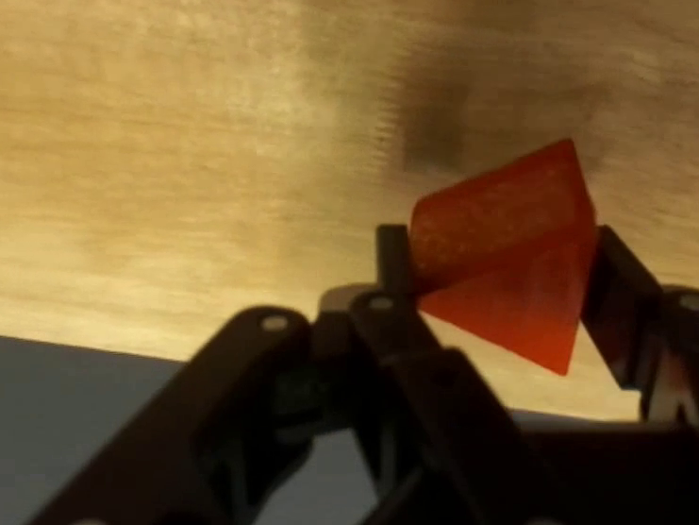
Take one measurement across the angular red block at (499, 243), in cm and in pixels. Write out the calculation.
True span ≈ 4.1 cm
Opposite edges: (411, 224), (590, 263)
Apparent span = sqrt((590 - 411)^2 + (263 - 224)^2) = 183 px
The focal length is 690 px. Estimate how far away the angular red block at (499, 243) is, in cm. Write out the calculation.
Depth = focal length * true span / apparent span = 690 * 4.1 / 183 = 15.5 cm
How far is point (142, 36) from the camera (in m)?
0.187
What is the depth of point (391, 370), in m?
0.098
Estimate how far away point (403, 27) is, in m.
0.182
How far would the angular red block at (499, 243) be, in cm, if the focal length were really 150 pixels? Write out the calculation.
Depth = focal length * true span / apparent span = 150 * 4.1 / 183 = 3.4 cm
